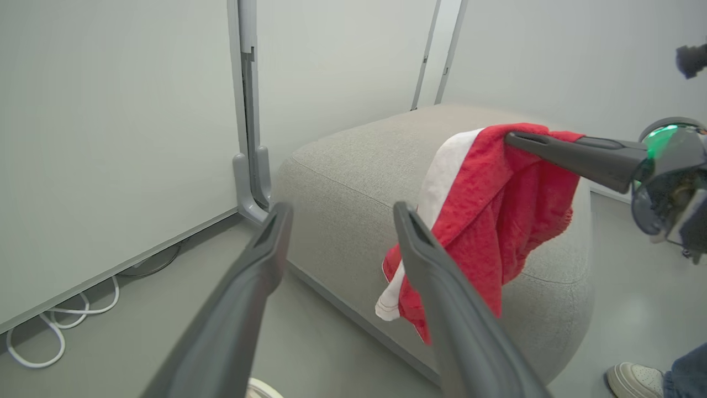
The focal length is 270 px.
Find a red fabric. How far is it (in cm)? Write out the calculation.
Pixel: (506, 210)
Edges: (452, 185), (558, 234)
Size in the image = √((558 − 452)² + (234 − 185)²) = 117 px
Real size ≈ 8.9 cm
Depth = focal length × real size / size in the image = 270 × 8.9 / 117 = 20.5 cm
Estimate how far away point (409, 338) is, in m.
0.418
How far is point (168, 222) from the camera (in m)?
0.623
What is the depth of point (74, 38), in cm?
38.3
